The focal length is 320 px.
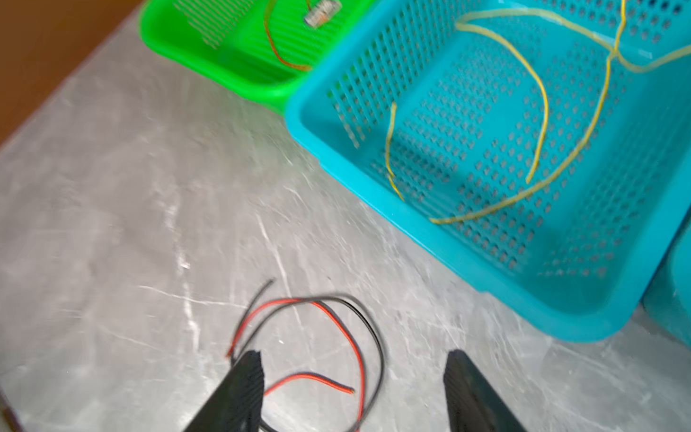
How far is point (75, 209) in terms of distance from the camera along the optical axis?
1.403 ft

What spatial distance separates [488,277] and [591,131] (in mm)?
227

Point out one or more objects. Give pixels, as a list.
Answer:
- black cable [382, 352]

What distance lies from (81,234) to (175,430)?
25.5 centimetres

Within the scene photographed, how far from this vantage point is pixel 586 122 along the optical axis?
0.306 m

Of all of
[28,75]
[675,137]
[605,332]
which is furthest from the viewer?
[28,75]

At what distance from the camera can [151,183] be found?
413 millimetres

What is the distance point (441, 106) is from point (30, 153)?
23.20 inches

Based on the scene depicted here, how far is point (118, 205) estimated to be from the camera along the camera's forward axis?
41.3cm

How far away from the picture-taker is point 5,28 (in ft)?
1.596

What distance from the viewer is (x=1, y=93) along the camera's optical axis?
1.704 ft

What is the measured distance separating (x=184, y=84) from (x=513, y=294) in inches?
19.12

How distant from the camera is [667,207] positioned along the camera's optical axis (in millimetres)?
176

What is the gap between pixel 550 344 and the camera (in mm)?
262

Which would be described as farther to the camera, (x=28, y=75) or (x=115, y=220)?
(x=28, y=75)

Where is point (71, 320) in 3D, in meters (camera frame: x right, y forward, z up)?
(-0.300, 0.375, -0.105)

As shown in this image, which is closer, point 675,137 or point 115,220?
point 675,137

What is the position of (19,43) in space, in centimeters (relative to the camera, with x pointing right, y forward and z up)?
(-51.5, 50.7, 25.6)
